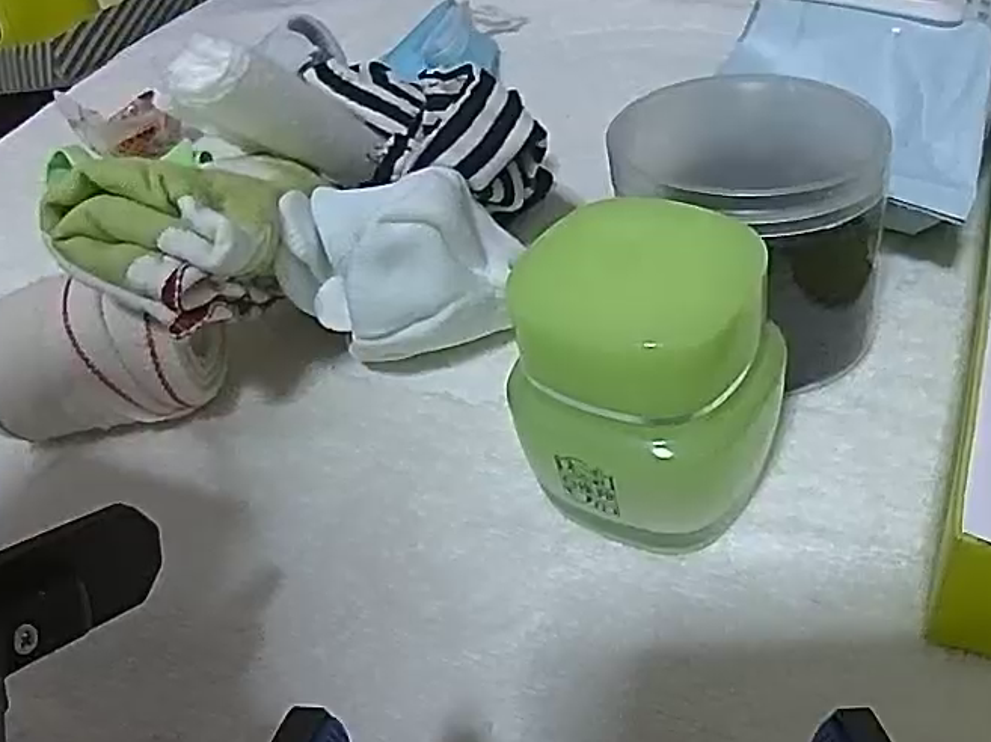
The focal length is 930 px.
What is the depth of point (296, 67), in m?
0.32
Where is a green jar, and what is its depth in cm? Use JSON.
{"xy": [649, 376], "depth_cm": 16.6}
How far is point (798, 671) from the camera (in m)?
0.18
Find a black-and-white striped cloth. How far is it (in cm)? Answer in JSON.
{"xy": [456, 118], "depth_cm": 23.5}
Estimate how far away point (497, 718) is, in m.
0.18
